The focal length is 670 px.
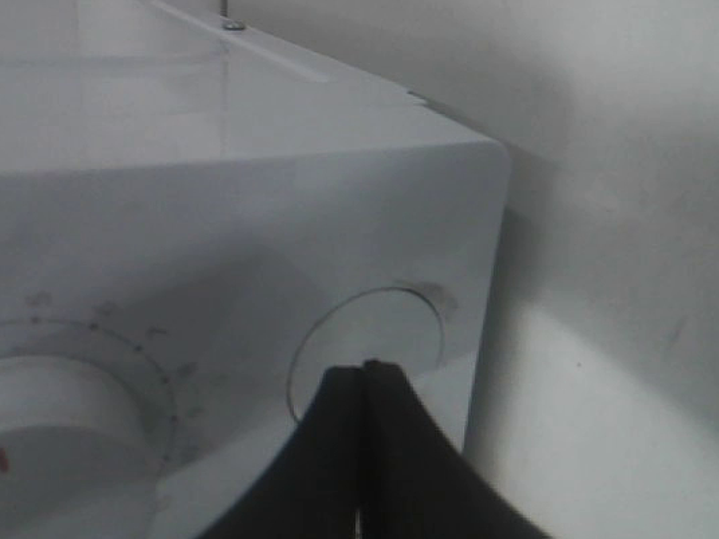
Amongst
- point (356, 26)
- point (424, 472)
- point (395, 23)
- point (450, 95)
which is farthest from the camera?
point (356, 26)

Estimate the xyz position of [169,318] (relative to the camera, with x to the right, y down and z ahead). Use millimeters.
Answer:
(-31, 8, 110)

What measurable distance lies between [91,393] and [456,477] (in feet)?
0.18

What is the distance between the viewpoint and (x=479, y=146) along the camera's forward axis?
0.13 metres

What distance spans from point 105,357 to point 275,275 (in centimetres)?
3.0

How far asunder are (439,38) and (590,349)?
3.61 inches

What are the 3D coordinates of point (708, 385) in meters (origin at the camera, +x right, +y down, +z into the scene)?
(0.061, 0.020, 0.120)

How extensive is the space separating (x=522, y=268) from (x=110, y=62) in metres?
0.12

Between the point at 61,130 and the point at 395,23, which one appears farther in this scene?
the point at 395,23

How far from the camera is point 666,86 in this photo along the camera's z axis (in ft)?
0.39

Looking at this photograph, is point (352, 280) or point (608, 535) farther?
point (608, 535)

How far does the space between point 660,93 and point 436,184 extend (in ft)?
0.14

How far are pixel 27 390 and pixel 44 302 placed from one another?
1.3cm

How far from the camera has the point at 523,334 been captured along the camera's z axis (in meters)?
0.16

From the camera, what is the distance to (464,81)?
17.2 centimetres

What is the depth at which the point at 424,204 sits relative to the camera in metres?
0.13

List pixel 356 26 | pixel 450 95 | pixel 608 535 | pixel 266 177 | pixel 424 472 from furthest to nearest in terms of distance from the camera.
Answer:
pixel 356 26 → pixel 450 95 → pixel 608 535 → pixel 266 177 → pixel 424 472

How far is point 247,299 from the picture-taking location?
11.6cm

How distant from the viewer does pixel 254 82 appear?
16.4cm

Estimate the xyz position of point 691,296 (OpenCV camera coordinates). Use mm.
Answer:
(59, 5, 121)

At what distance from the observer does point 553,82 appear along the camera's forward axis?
0.14m

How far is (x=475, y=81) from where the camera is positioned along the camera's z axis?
0.552 ft

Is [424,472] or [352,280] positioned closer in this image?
[424,472]
